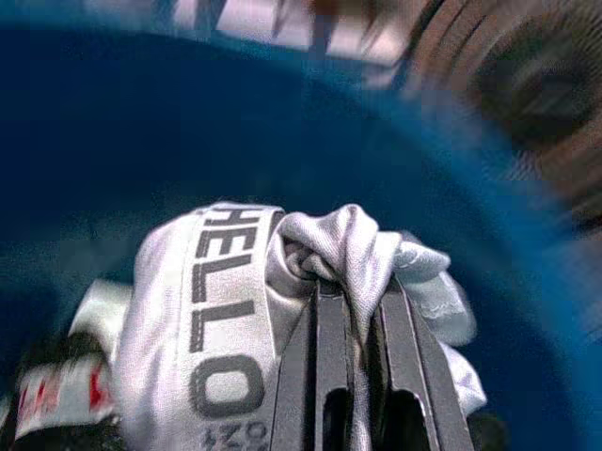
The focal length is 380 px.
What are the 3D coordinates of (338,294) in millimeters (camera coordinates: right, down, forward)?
(8, 17, 91)

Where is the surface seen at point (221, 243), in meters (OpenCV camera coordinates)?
(-0.030, 0.007, 0.139)

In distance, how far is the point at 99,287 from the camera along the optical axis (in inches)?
11.56

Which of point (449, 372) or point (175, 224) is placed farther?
point (175, 224)

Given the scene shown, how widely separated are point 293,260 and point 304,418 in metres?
0.05

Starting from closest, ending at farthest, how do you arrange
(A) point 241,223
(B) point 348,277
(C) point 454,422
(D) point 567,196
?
(C) point 454,422 < (B) point 348,277 < (A) point 241,223 < (D) point 567,196

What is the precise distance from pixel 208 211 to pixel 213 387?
72mm

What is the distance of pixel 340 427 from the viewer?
7.3cm

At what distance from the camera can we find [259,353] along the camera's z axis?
112 mm

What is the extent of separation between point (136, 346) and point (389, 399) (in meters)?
0.09

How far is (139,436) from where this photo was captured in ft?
0.37

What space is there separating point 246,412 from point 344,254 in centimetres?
5.7

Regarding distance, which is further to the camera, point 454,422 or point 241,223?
point 241,223

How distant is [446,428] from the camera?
6.4cm

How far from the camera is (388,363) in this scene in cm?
7.2

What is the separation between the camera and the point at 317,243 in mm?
102

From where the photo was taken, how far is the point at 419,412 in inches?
2.59

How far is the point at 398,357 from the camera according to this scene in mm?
73

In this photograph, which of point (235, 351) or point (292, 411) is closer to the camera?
point (292, 411)

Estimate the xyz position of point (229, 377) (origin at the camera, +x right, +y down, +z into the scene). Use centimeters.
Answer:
(-2.2, 4.5, 11.1)

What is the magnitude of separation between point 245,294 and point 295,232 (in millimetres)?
27

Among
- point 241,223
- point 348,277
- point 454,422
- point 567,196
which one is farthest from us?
point 567,196

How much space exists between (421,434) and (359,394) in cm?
1.6
